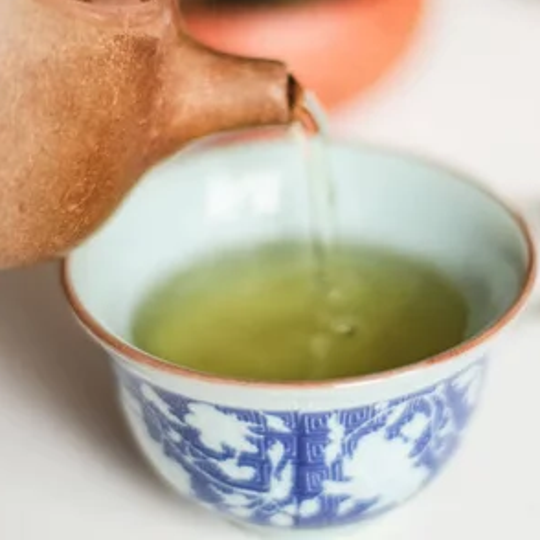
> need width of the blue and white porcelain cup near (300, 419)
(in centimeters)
Roughly 6.6cm
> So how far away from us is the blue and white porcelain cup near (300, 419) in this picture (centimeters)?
Roughly 32.2cm
